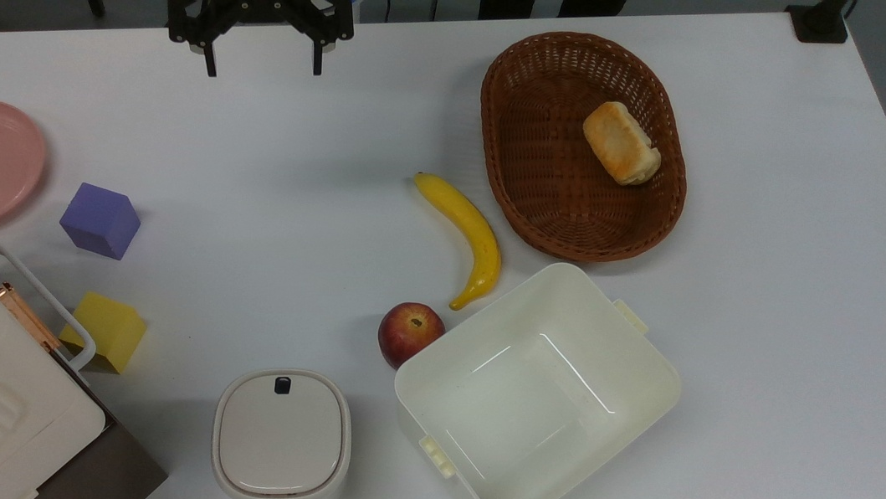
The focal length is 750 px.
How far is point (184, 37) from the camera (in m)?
0.606
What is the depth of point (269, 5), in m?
0.586
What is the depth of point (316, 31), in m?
0.615
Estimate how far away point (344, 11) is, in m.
0.598
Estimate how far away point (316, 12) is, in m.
0.623
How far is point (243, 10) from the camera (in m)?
0.577
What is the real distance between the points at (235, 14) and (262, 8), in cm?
2.2
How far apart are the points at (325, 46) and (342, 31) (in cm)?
2.7
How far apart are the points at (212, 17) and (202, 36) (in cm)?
2.0
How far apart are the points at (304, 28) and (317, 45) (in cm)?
3.1
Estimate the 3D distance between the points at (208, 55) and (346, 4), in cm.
12.7
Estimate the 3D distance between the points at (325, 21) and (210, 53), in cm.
10.1
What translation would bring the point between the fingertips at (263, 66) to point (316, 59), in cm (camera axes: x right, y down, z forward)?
4.8, -0.1, -1.7
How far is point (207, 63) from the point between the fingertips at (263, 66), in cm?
5.2
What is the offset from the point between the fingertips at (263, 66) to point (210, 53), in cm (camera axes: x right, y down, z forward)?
-4.0, -0.1, -3.4
